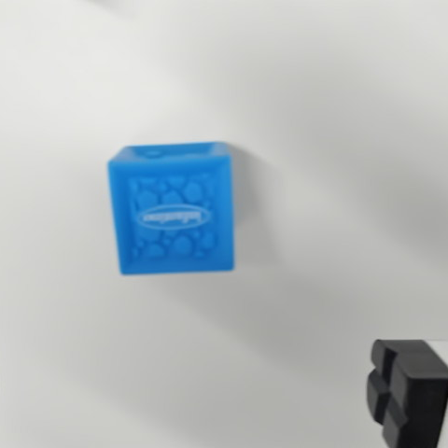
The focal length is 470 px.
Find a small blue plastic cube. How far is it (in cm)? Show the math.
Pixel: (171, 190)
Edge pixels: (114, 210), (231, 205)
Size in the image = sqrt((231 - 114)^2 + (210 - 205)^2) = 117 px
Real size ≈ 5.2 cm
Depth = focal length * real size / size in the image = 470 * 5.2 / 117 = 20.9 cm
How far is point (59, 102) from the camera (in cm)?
24.4
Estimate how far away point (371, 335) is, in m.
0.28
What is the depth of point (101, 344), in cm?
28.4
